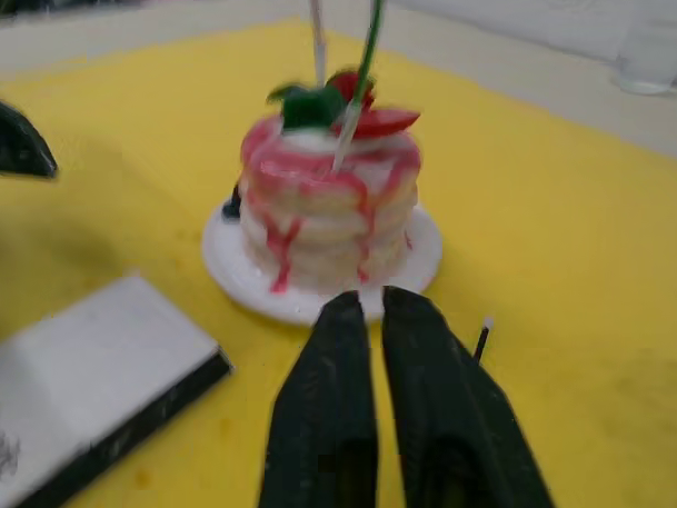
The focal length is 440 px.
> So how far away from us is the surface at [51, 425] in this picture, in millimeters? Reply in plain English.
The z-distance from the camera to the surface at [51, 425] is 149 mm.
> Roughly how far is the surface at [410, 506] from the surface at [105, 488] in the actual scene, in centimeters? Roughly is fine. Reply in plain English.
Measured point to point, the surface at [410, 506] and the surface at [105, 488] are 12 cm apart.
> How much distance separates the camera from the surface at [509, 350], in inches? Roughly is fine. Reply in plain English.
From the lens, the surface at [509, 350] is about 7 in away.
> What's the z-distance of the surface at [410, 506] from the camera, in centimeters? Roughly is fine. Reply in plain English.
Along the camera's viewing axis, the surface at [410, 506] is 6 cm out.
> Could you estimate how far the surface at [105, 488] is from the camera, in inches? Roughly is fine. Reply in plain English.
Along the camera's viewing axis, the surface at [105, 488] is 5 in out.
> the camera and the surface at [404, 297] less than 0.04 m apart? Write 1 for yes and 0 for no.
0
